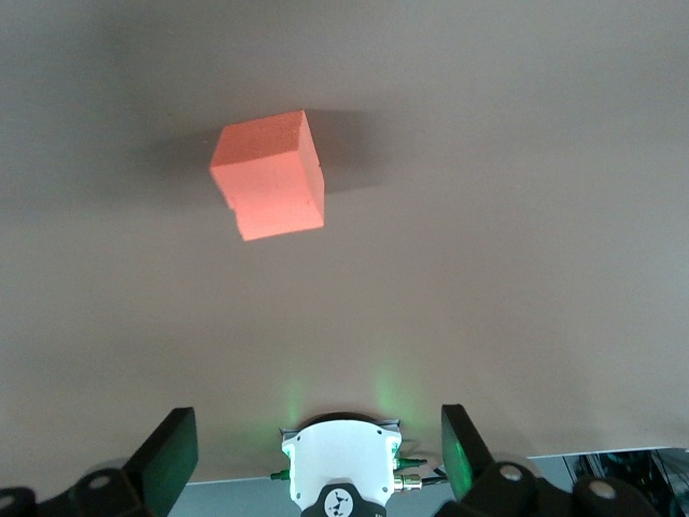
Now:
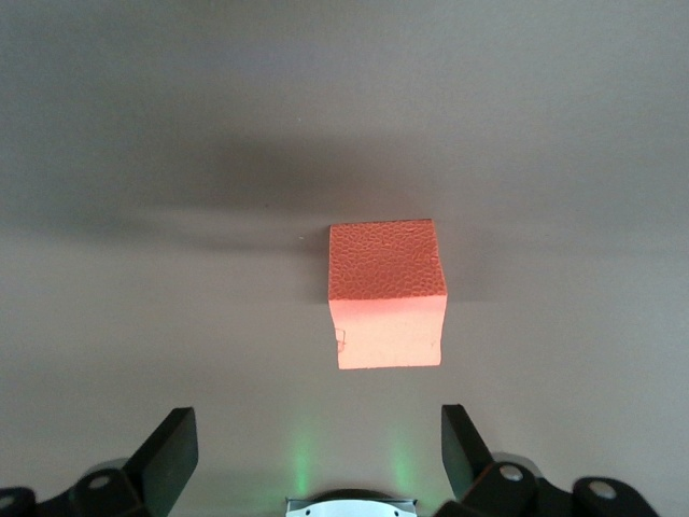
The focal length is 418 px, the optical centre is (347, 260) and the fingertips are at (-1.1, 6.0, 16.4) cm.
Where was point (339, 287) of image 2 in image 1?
[220, 159]
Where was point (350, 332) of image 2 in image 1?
[238, 198]
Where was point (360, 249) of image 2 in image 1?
[242, 135]
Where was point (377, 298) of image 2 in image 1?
[247, 160]
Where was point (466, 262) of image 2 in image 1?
[343, 146]
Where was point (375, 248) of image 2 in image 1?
[253, 133]
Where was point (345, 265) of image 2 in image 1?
[228, 146]
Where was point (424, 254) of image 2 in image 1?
[290, 130]
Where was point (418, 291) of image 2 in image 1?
[278, 151]
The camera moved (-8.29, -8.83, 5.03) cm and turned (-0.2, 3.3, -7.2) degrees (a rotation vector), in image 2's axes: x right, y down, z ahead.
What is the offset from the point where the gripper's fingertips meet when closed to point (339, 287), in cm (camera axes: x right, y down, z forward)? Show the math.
In image 1: (220, 159)
Lens distortion: small
Corrected for the turn = (220, 159) rotated by (0.2, -3.3, 7.2) degrees = (207, 139)
Parallax in y = 139 - 287 = -148 px
Pixels from centre = 139 - 260 = -121 px
Depth = (focal length * move down - pixels from centre * move ahead) / parallax = (418 * (-8.83) - (-121) * 5.03) / (-148) = (-3690.94 - (-608.63)) / (-148) = -3082.31 / (-148) = 20.8 cm
Right of the camera = (x - centre x) * depth / focal length = (339 - 347) * 20.8 / 418 = -0.4 cm
Down from the camera = (y - centre y) * depth / focal length = (287 - 260) * 20.8 / 418 = 1.3 cm
Offset = (right, down, depth) - fingertips = (-0.4, 1.3, 20.8) - (-1.1, 6.0, 16.4) = (0.7, -4.7, 4.4) cm
Would closing now pinch that exact spot? no
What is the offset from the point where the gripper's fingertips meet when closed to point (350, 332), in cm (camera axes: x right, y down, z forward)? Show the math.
In image 1: (238, 198)
Lens distortion: small
Corrected for the turn = (238, 198) rotated by (0.2, -3.3, 7.2) degrees = (221, 181)
Parallax in y = 181 - 332 = -151 px
Pixels from centre = 181 - 260 = -79 px
Depth = (focal length * move down - pixels from centre * move ahead) / parallax = (418 * (-8.83) - (-79) * 5.03) / (-151) = (-3690.94 - (-397.37)) / (-151) = -3293.57 / (-151) = 21.8 cm
Right of the camera = (x - centre x) * depth / focal length = (350 - 347) * 21.8 / 418 = 0.2 cm
Down from the camera = (y - centre y) * depth / focal length = (332 - 260) * 21.8 / 418 = 3.8 cm
Offset = (right, down, depth) - fingertips = (0.2, 3.8, 21.8) - (-1.1, 6.0, 16.4) = (1.3, -2.2, 5.4) cm
Would closing now pinch that exact spot? no
